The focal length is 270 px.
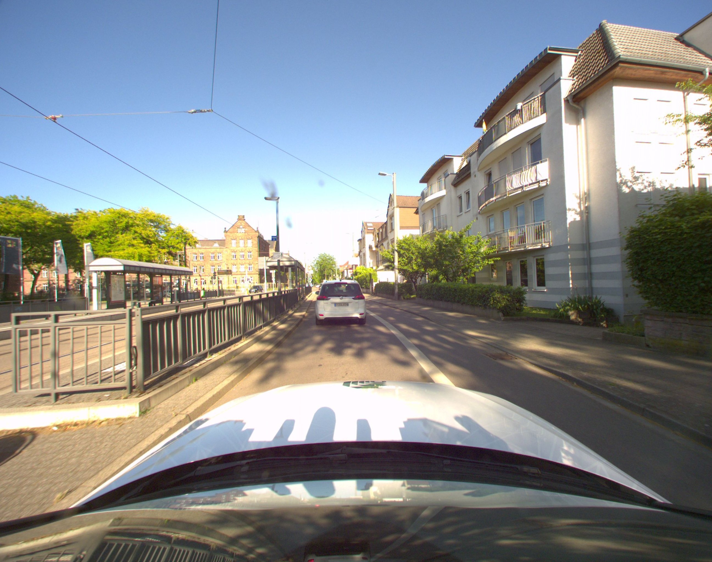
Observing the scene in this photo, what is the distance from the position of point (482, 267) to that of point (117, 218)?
44122mm

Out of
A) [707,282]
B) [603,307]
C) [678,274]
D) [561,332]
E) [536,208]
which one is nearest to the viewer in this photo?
[707,282]

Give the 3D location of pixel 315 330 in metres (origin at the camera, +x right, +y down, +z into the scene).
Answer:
(-1.47, 1.62, 8.56)

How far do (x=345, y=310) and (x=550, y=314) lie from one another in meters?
7.74

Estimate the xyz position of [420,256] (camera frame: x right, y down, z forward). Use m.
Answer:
(3.71, -1.40, 16.72)

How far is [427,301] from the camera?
15.0 metres

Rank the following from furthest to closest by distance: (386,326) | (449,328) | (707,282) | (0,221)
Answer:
(0,221), (386,326), (449,328), (707,282)

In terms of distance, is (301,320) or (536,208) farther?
(536,208)

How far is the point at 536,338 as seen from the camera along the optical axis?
650 cm

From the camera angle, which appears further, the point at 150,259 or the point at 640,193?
the point at 150,259

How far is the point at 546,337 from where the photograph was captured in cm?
641

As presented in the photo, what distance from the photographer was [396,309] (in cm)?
1472

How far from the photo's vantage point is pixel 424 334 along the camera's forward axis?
7720mm

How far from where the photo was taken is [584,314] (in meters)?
9.80

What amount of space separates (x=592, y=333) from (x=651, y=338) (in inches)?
69.1

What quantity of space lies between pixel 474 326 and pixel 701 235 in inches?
202

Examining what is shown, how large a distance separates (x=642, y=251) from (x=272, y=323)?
29.2ft

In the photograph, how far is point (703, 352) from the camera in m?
4.30

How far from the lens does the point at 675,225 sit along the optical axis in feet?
15.2

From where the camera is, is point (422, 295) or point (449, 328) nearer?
point (449, 328)

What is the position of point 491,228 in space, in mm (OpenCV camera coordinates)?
(8503, -3232, 17319)

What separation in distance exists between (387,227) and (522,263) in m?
28.8

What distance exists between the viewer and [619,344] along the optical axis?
532 centimetres
